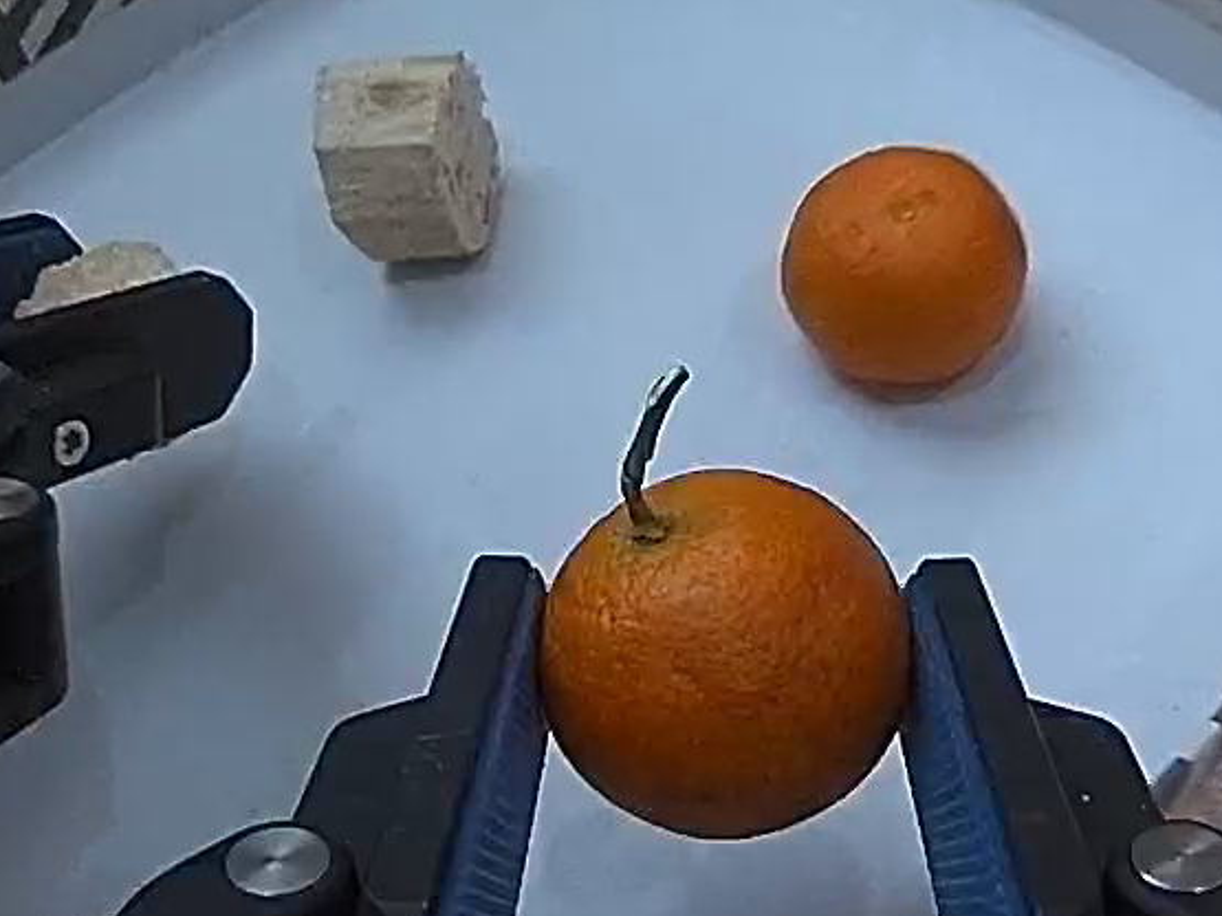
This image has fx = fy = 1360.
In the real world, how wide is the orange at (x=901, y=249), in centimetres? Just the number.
3.1
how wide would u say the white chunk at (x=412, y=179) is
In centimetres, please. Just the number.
2.8
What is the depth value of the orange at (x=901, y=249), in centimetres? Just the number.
16.8
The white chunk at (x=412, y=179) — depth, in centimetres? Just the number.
19.2
